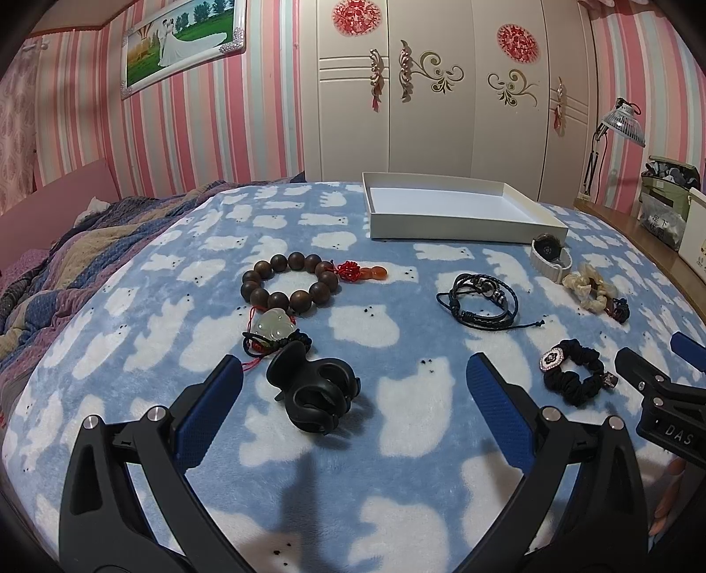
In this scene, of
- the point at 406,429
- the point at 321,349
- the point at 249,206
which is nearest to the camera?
the point at 406,429

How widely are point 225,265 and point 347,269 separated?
148 millimetres

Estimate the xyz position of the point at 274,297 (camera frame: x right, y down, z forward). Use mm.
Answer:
(-67, 14, 226)

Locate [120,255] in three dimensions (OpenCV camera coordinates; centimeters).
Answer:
(-95.4, -10.6, 81.1)

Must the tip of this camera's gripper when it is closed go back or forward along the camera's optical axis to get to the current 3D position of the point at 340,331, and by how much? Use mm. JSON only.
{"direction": "forward", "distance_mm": 86}

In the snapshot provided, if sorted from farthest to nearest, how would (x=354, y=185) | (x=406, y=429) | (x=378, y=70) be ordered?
(x=378, y=70) > (x=354, y=185) > (x=406, y=429)

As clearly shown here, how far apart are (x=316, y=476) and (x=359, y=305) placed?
0.152 metres

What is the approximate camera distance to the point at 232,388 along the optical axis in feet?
0.309

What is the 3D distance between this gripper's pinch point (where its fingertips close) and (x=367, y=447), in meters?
0.062

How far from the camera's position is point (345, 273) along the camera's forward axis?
0.268 metres

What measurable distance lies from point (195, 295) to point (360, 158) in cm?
109.3

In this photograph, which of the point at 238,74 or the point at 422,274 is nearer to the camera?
the point at 422,274

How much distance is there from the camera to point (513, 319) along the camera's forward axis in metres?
0.211

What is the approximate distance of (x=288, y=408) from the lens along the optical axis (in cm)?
13.3

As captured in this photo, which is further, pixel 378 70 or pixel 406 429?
pixel 378 70

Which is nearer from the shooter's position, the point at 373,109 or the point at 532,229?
the point at 532,229

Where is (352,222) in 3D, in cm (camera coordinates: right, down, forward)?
(-0.1, -8.6, 39.3)

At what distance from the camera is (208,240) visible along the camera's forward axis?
0.354 meters

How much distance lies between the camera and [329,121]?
1.069 metres

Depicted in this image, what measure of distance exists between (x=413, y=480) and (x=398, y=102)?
125.5 cm

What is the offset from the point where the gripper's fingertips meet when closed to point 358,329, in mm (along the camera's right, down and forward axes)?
(5, 4, 88)

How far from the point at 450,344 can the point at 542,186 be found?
1372 millimetres

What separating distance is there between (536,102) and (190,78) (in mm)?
2264

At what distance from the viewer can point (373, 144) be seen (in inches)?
43.94

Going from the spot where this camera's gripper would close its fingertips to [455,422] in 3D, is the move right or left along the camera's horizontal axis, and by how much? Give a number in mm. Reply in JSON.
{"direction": "right", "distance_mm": 65}

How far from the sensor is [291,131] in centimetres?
161.5

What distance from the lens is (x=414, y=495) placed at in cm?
10.9
